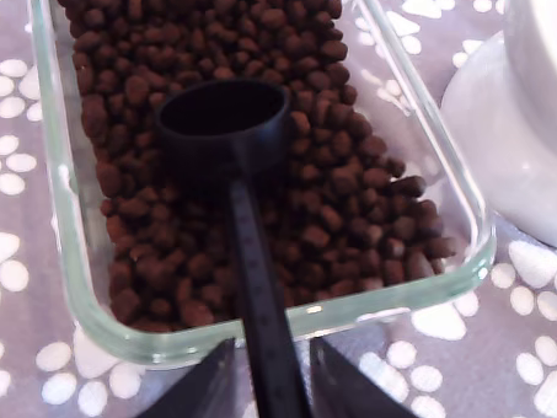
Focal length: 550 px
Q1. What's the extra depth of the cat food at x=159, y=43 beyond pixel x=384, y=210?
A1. About 30 mm

